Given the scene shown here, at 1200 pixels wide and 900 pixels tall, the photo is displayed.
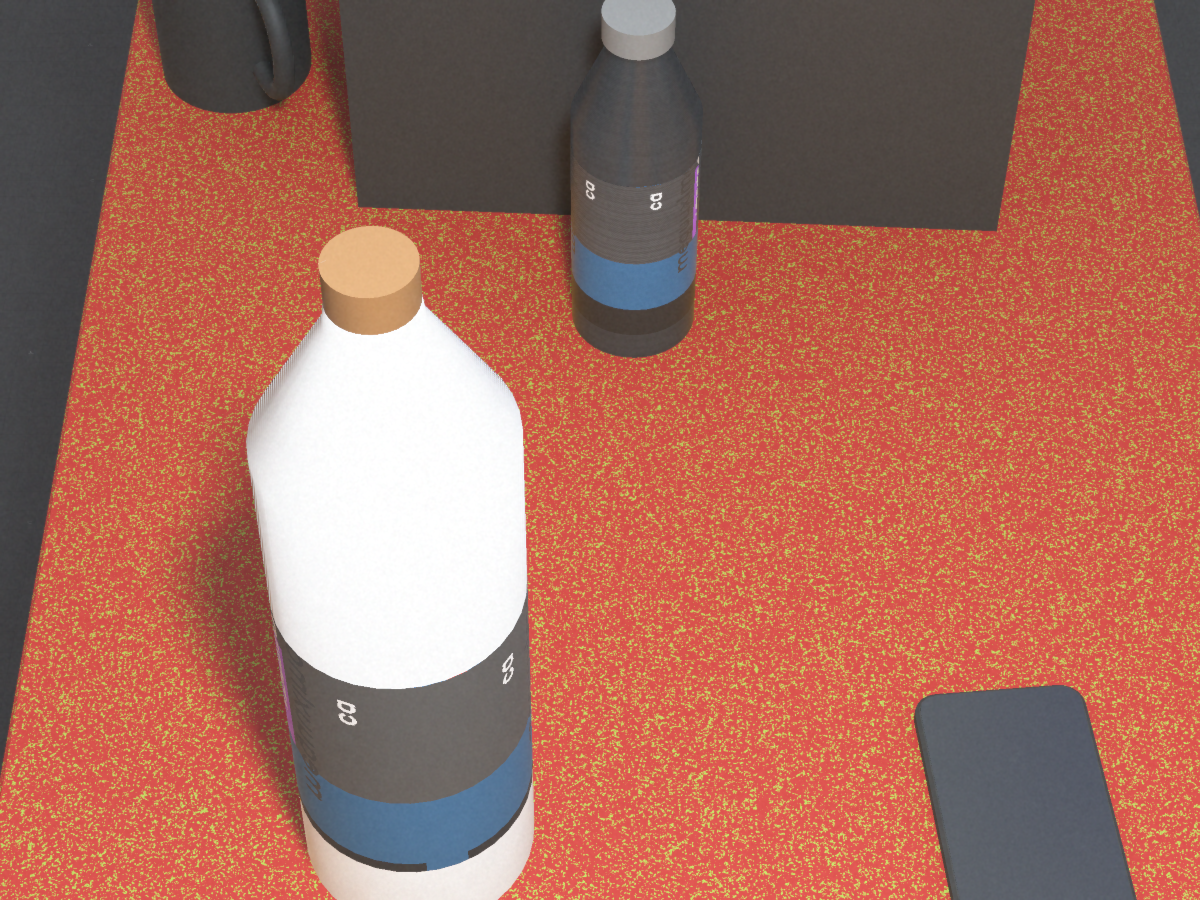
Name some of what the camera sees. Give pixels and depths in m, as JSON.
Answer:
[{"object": "bottle", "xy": [635, 186], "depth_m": 1.089}]

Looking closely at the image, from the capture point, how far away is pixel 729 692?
3.450 feet

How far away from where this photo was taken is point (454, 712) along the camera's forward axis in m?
0.882

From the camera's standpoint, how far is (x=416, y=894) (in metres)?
0.963

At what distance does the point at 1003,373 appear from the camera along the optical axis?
116.4cm

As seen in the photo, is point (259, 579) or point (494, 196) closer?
point (259, 579)

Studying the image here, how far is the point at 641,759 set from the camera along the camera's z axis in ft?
3.381

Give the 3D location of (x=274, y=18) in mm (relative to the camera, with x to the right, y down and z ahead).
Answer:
(-149, -198, 1200)

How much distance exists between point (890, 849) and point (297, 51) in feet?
1.668

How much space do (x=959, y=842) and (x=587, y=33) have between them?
1.280 ft

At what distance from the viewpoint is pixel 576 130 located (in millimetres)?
1087

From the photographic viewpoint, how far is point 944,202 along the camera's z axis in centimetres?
121.0

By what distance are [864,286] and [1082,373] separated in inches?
4.25

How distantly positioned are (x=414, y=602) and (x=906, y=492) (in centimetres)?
34.9

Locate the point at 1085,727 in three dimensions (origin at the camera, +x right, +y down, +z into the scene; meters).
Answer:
(0.192, 0.110, 1.031)

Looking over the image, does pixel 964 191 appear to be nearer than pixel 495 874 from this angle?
No

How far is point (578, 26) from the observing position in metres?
1.141

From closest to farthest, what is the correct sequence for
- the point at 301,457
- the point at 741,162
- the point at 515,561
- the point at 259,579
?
the point at 301,457 < the point at 515,561 < the point at 259,579 < the point at 741,162
